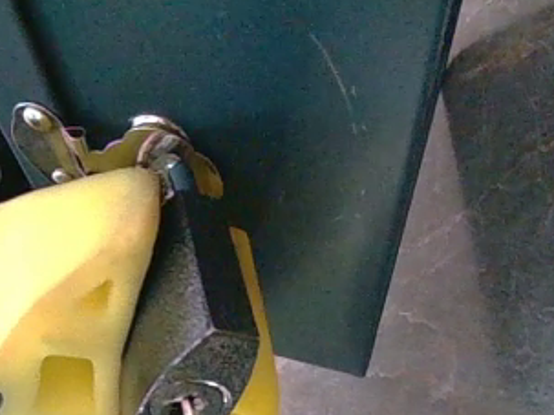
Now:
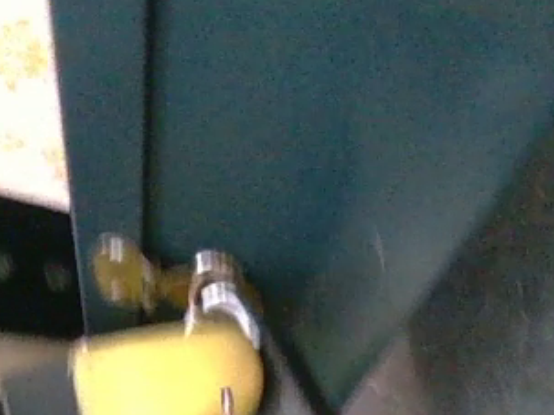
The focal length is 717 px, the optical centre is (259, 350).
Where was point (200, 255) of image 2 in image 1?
moved
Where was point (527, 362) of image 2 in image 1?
out of view
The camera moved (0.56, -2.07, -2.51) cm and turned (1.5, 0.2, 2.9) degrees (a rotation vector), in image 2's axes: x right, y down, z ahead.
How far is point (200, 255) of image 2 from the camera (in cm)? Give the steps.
Same point in image 1: it moved, so can't triangulate
Depth ≈ 14.6 cm
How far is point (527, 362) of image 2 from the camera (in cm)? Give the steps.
Same point in image 1: out of view, so can't triangulate
Depth ≈ 18.6 cm
